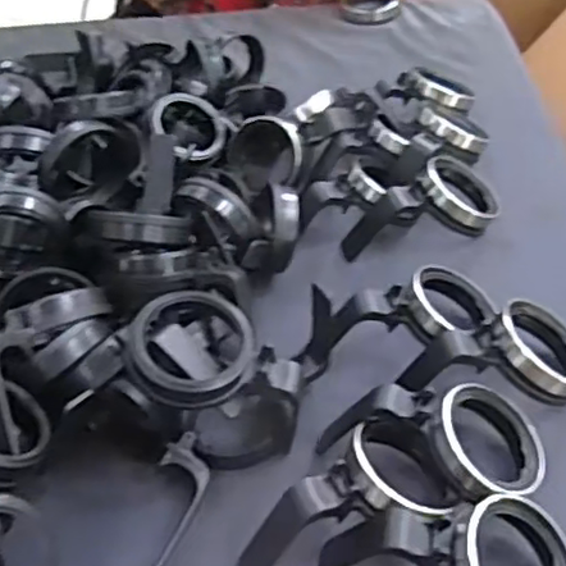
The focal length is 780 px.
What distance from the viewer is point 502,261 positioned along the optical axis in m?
0.644

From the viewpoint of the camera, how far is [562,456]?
1.625ft

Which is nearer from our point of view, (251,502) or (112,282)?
(251,502)

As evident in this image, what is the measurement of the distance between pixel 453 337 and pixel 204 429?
0.578 feet

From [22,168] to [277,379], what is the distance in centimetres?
31.7

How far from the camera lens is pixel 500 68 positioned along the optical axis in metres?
0.809

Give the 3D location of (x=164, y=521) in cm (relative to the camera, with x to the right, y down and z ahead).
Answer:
(-7.1, 14.4, 49.5)

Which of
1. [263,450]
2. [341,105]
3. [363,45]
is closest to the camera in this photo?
[263,450]

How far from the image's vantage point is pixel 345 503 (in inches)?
17.13

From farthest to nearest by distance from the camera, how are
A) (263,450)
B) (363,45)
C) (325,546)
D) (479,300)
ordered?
(363,45)
(479,300)
(263,450)
(325,546)

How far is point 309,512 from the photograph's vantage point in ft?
1.421

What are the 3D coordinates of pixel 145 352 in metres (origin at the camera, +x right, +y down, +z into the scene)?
(-0.077, 0.039, 0.450)

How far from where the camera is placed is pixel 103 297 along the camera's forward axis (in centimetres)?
51.3

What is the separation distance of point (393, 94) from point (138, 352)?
0.399 metres

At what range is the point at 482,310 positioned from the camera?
0.566 meters

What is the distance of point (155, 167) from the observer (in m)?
0.615

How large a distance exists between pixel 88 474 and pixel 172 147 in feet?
0.821

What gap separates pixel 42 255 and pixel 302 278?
0.200 metres

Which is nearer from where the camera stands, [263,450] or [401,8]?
[263,450]

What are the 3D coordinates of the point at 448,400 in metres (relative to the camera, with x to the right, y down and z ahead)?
(0.099, 0.069, 0.468)

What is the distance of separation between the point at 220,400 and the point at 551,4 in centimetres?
95.7

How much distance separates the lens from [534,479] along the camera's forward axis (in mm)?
460

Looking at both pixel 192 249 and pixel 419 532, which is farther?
pixel 192 249
